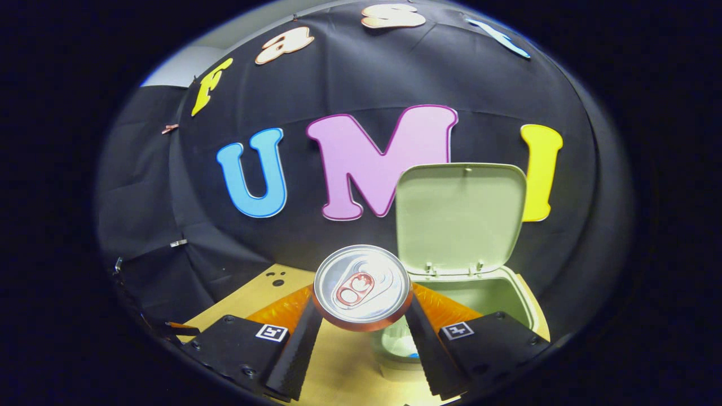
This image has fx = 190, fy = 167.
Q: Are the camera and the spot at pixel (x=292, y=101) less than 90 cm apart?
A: yes
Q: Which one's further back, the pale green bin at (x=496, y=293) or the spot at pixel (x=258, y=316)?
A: the pale green bin at (x=496, y=293)
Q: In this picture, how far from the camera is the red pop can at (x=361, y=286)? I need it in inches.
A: 3.7 in
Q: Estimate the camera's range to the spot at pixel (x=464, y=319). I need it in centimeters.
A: 7.1 cm
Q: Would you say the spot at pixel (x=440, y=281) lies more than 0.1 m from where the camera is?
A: yes
